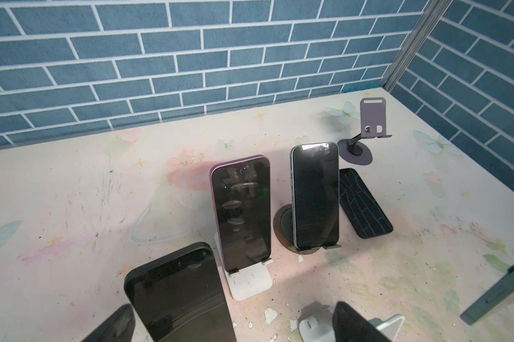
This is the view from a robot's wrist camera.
If a crop mistakenly cut the black phone at (172, 288) out of the photo, which half was removed, left or right? -> left
Is the right half of the image free of the black phone at (172, 288)? -> yes
